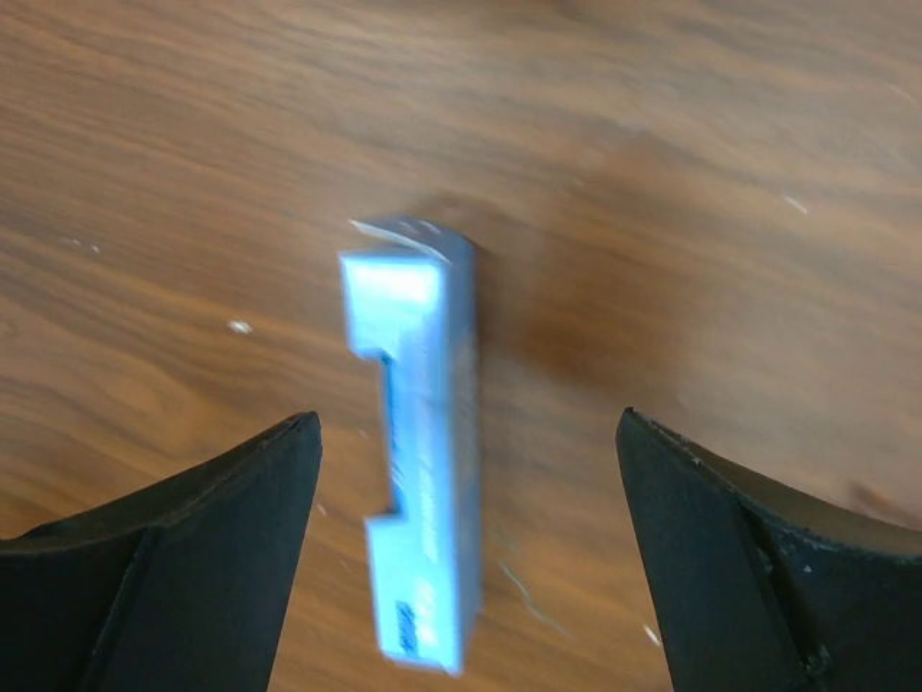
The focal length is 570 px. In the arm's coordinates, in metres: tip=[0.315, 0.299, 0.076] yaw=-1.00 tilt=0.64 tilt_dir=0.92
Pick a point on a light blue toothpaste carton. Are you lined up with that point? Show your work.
Light blue toothpaste carton: pixel (408, 287)
Where the gripper would land, going straight down: (512, 357)
Offset right in the image ≈ -0.024 m
Offset up in the image ≈ 0.031 m
Image right, in the arm's axes = (cos(yaw), sin(yaw)) = (cos(-1.00), sin(-1.00)) = (0.540, -0.841)
Image up, in the arm's axes = (-sin(yaw), cos(yaw)) = (0.841, 0.540)
Move = offset right · image right + offset up · image up = -0.024 · (0.540, -0.841) + 0.031 · (0.841, 0.540) = (0.013, 0.037) m
Target = tip + move = (0.315, 0.299) + (0.013, 0.037) = (0.328, 0.336) m
Length of the move = √(0.013² + 0.037²) = 0.039 m
Lined up (within 0.02 m)? 0.039 ≥ 0.02, so no
